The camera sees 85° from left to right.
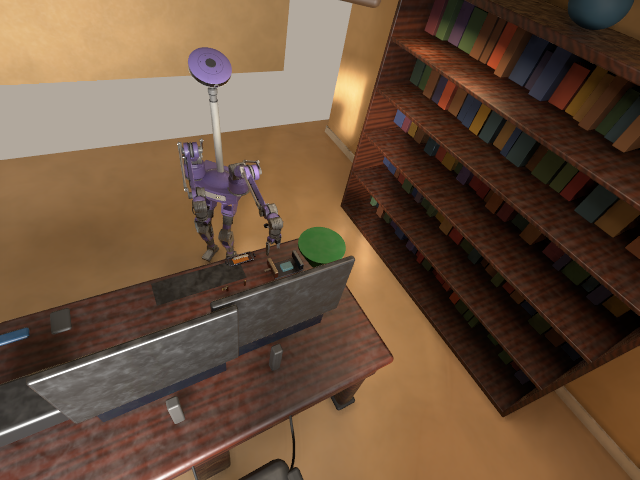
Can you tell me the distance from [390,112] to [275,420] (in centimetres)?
274.1

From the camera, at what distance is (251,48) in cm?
563.7

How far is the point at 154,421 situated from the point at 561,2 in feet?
10.882

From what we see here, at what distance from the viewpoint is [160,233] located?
130.59 inches

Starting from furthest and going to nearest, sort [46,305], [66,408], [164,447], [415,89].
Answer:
[415,89] → [46,305] → [164,447] → [66,408]

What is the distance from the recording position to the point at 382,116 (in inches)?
127.95

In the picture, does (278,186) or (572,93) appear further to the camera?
(278,186)

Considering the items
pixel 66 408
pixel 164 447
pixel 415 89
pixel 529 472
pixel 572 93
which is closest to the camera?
pixel 66 408

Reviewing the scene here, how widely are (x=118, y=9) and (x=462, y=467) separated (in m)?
6.147

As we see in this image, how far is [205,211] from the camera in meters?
2.033

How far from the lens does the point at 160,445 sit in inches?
60.66

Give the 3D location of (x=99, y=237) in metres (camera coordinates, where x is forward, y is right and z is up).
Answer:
(3.171, -2.006, 0.023)

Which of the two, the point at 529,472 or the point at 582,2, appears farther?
the point at 529,472

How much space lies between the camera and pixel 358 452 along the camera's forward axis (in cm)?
236.0

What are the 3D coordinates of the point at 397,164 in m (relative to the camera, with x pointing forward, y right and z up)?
(3.008, 0.669, 0.652)

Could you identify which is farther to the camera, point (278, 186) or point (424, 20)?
point (278, 186)

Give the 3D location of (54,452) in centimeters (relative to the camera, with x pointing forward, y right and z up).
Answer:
(146.3, -111.4, -89.2)

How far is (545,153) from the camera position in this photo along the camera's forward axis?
2.245 metres

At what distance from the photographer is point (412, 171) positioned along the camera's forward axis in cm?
297.5

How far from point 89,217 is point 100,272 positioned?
695 millimetres

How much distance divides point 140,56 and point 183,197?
9.081 feet

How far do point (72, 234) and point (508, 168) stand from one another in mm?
3644

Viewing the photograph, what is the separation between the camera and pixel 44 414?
4.623 feet
